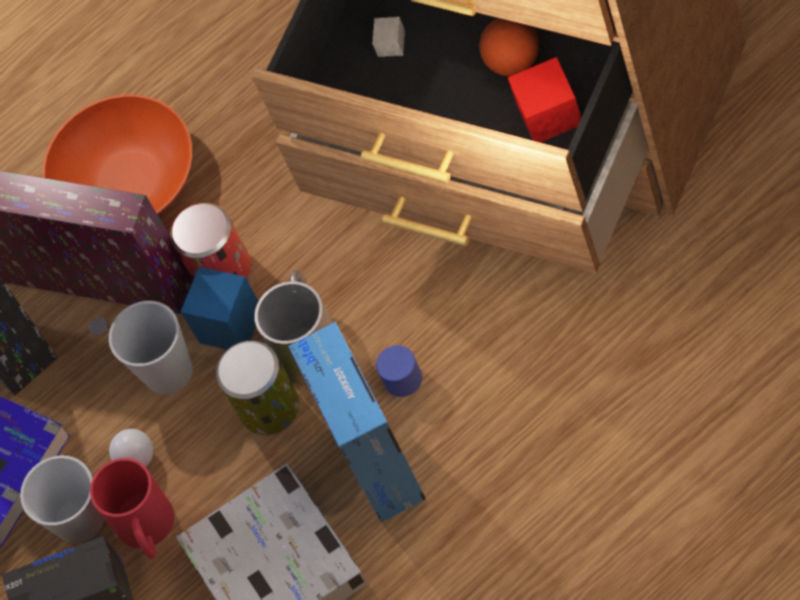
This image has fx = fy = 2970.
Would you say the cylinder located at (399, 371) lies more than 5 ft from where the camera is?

Yep.

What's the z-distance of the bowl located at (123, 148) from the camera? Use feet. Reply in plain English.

The bowl located at (123, 148) sits about 12.2 ft away.

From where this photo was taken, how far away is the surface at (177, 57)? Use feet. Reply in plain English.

Its depth is about 12.4 ft.

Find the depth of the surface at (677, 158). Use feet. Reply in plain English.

Close to 11.4 ft.

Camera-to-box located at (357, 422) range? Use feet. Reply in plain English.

It's about 10.6 ft away.

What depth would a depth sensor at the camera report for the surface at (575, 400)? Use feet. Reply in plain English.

Somewhere near 11.3 ft.

